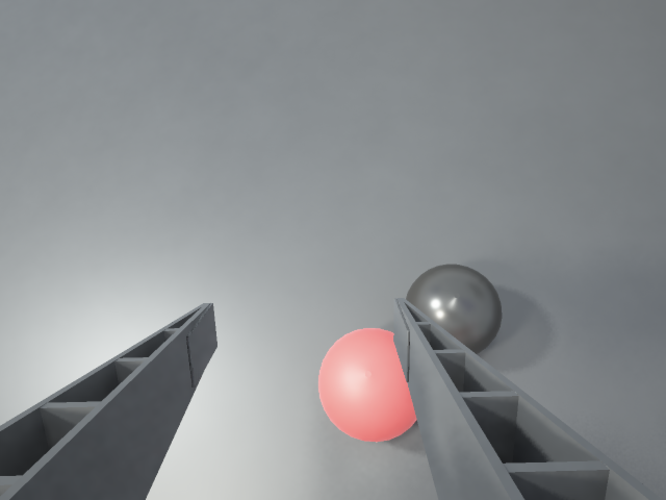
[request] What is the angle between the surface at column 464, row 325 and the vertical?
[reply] about 55°
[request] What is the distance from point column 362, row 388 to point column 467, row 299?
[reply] about 3.4in
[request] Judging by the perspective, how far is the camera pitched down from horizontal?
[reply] about 63°
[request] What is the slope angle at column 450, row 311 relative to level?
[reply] about 21°
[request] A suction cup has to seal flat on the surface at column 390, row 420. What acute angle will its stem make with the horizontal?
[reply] about 40°
